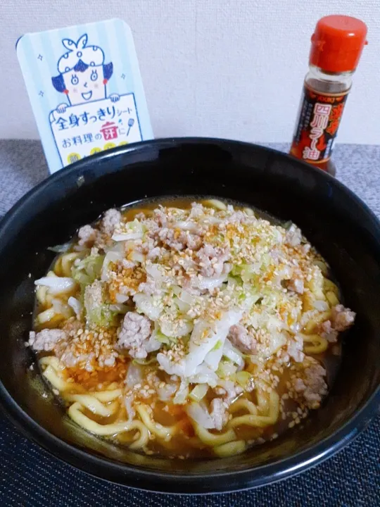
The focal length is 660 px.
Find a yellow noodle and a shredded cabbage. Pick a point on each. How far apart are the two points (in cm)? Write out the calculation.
Yellow noodle: pixel (110, 427), depth: about 34.8 cm
Shredded cabbage: pixel (98, 307), depth: about 36.7 cm
Offset in the image plane: about 6.3 cm
Depth offset = 36.7 - 34.8 = 1.9 cm
Straight-line distance = sqrt(offset in the image plane^2 + depth offset^2) = sqrt(6.3^2 + 1.9^2) = 6.6 cm
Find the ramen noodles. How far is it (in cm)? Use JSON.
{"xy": [188, 329], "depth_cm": 35.7}
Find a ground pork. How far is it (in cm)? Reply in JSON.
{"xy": [311, 384], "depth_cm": 35.7}
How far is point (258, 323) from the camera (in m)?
0.365
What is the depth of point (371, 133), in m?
0.529
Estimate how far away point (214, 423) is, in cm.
34.6
